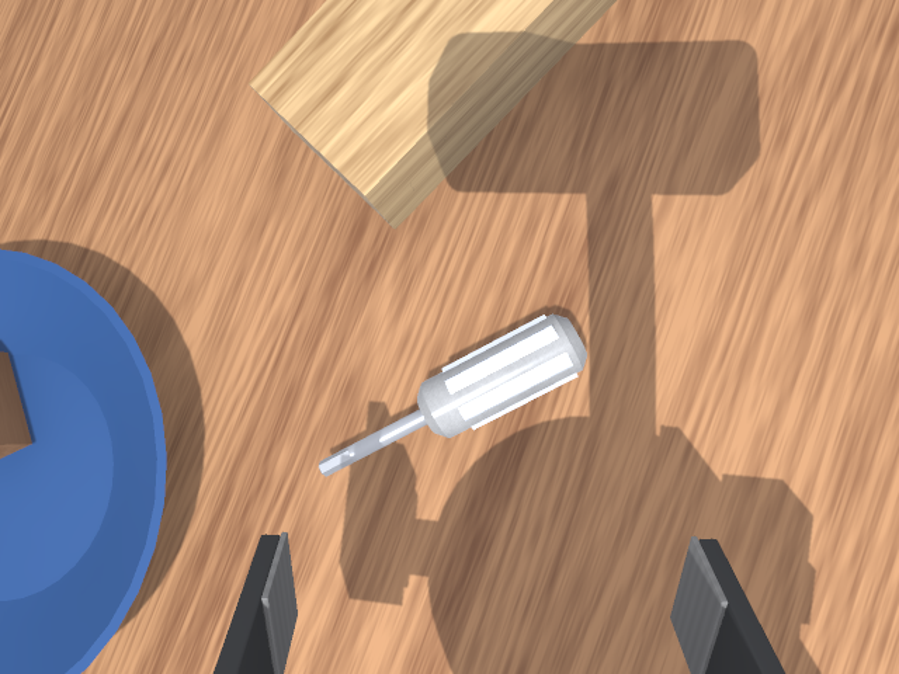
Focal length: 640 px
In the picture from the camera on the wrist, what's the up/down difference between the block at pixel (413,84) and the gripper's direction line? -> 8 centimeters up
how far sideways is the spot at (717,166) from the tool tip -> 7 centimeters to the right
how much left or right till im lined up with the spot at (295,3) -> 6 centimeters to the left
